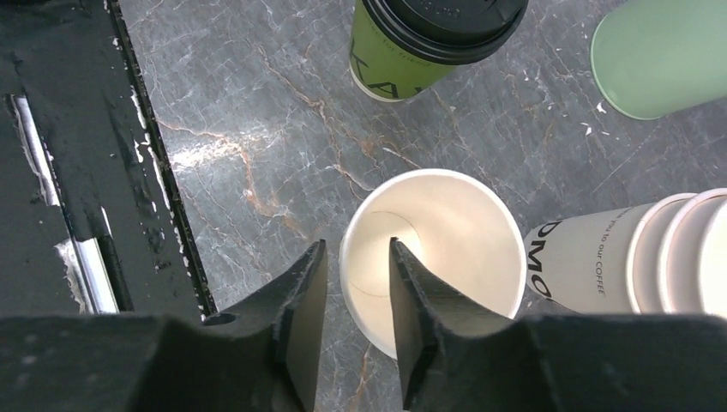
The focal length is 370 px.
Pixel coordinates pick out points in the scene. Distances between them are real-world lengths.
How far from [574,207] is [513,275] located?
0.174 metres

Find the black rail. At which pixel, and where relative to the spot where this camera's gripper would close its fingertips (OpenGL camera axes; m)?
[51, 172], offset (-0.194, 0.039, -0.082)

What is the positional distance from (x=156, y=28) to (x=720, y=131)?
0.497 m

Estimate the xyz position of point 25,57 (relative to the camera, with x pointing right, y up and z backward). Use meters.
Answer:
(-0.212, 0.094, -0.232)

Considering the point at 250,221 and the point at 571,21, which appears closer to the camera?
the point at 250,221

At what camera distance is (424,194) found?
0.666 feet

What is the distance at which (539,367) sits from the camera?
31 mm

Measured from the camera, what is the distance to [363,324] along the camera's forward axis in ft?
0.516

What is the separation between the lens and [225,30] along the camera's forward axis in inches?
10.33

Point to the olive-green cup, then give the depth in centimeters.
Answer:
(403,60), 19.7 centimeters

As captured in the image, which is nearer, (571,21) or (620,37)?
(620,37)

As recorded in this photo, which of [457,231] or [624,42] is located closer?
[457,231]

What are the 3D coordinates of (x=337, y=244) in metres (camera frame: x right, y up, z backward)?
(-0.018, -0.027, -0.269)

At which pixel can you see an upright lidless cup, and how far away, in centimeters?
[454,249], 22.8 centimeters

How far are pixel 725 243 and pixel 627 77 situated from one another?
0.198 metres

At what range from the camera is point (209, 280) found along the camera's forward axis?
0.250 metres

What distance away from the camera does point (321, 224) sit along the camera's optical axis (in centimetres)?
26.8

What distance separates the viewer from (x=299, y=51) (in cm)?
27.3

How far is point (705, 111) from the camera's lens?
1.148 ft

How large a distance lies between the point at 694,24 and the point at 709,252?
0.608ft
